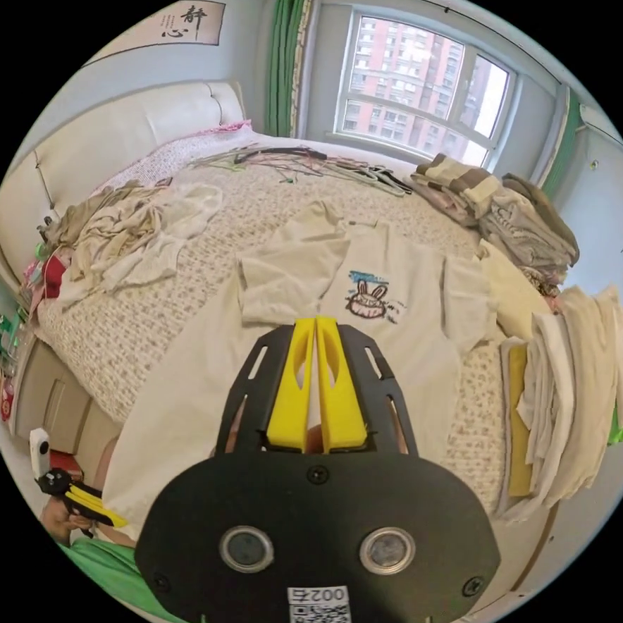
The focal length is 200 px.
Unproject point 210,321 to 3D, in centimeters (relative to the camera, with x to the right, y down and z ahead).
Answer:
(-16.7, 1.5, 30.1)

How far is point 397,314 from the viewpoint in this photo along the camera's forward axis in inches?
13.08

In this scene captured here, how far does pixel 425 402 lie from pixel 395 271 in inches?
10.77

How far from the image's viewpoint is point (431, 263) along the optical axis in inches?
15.81

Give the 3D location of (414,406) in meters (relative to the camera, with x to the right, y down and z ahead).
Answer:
(0.149, 0.135, 0.240)

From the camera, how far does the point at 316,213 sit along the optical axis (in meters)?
0.496

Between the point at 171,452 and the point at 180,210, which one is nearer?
the point at 171,452

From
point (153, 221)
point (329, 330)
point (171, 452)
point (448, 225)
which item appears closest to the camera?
point (329, 330)

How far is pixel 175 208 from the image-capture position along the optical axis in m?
0.410

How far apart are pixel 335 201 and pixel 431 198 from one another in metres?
0.459

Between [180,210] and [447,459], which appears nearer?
[447,459]

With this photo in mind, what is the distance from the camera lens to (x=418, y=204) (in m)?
0.676

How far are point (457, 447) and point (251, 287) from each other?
17.16 inches

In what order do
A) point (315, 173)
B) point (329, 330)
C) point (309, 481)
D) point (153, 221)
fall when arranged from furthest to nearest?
1. point (315, 173)
2. point (153, 221)
3. point (329, 330)
4. point (309, 481)

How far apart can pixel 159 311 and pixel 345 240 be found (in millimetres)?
426

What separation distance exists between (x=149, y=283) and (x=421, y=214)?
853 mm

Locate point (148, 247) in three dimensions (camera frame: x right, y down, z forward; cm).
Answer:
(-37.3, -15.2, 35.0)

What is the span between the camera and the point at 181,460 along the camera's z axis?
0.182 m

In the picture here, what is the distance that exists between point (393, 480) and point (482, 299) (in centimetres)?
41.8

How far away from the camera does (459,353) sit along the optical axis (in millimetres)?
279

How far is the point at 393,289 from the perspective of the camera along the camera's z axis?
369 millimetres

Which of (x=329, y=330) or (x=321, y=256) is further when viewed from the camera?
(x=321, y=256)

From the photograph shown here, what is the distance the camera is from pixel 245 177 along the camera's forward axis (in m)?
0.704
